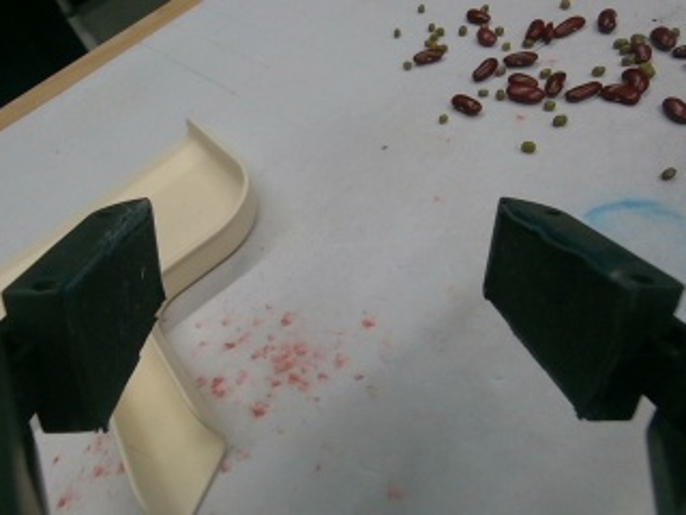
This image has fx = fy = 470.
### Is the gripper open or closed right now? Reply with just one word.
Open

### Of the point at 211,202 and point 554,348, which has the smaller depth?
Point 554,348

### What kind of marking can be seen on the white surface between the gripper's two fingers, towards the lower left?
There is a scattered patch of small reddish-pink smudges and specks.

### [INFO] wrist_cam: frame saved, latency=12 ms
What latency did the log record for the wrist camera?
12 ms

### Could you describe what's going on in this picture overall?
Two dark gripper fingers hover over a white surface with some coloured stains on it. Dark red beans and smaller green ones are scattered towards the top right, and cream-coloured pieces with raised edges lie on the left.

